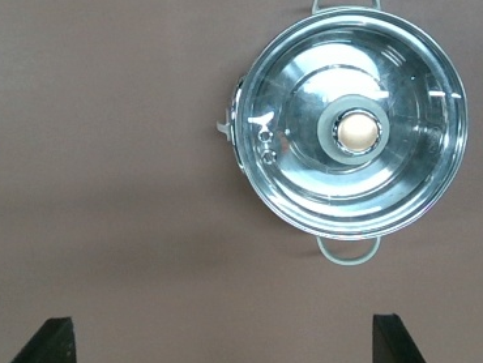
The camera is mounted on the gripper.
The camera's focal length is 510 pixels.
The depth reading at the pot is 469mm.
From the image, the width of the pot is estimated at 239mm.
